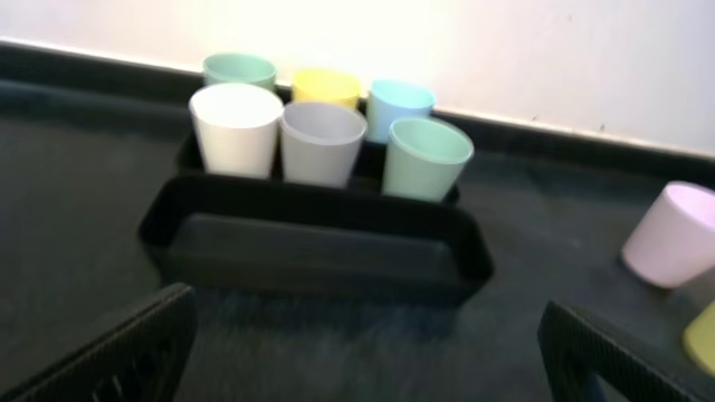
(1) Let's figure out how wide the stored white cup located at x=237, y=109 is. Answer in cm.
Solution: 6.7cm
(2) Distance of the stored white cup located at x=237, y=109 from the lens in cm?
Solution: 33.9cm
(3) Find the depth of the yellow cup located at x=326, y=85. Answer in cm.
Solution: 40.2cm
